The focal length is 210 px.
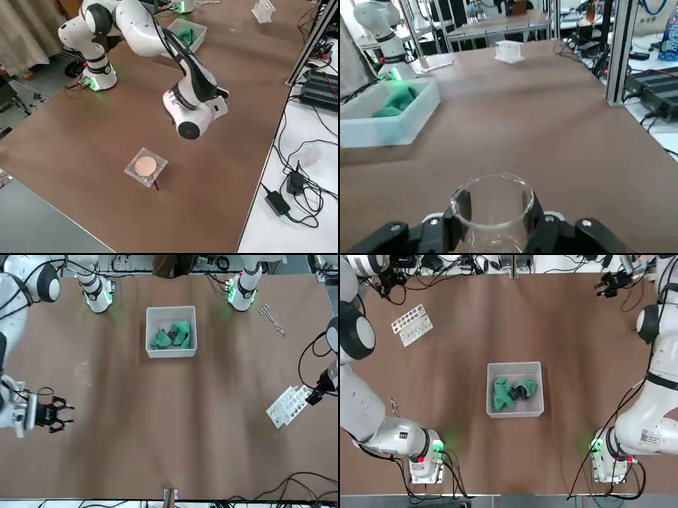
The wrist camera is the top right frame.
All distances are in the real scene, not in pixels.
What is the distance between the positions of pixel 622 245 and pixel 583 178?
0.345 metres

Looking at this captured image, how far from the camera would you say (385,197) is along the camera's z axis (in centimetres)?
43.9

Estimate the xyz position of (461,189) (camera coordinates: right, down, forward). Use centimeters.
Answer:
(-3.5, 4.5, 14.8)

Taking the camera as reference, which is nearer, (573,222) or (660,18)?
(573,222)

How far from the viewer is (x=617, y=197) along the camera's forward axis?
1.191 ft

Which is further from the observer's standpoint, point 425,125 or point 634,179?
point 425,125

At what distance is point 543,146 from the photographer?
1.688 feet

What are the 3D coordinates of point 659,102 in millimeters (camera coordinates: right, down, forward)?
(399, -68, 541)

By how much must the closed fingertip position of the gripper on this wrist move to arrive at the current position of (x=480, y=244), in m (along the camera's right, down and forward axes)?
(-0.016, 0.043, 0.012)

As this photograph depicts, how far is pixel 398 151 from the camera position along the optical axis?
580mm

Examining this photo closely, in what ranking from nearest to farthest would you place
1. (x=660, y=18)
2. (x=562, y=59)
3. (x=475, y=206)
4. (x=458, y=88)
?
(x=475, y=206) < (x=458, y=88) < (x=562, y=59) < (x=660, y=18)

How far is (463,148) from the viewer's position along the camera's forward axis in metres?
0.552

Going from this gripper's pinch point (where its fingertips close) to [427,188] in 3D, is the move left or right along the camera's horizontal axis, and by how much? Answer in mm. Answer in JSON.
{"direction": "left", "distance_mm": 170}

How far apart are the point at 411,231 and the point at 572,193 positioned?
13.04 inches

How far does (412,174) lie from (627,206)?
0.462m

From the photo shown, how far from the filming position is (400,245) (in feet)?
0.310

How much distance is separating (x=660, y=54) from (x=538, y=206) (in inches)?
44.15

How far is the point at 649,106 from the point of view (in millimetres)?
581

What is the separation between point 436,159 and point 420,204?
13.9 centimetres

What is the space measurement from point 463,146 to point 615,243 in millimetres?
501

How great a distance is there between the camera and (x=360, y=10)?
35.94 inches

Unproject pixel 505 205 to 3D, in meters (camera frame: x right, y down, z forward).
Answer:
(-0.005, 0.086, 0.222)

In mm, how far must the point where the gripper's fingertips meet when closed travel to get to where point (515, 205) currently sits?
71

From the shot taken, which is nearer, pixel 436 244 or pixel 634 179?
pixel 436 244

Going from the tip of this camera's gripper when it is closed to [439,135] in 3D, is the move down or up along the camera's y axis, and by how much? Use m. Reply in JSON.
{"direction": "up", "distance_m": 0.029}

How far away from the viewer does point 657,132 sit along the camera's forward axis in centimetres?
50.7

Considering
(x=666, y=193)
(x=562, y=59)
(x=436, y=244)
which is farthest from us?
(x=562, y=59)
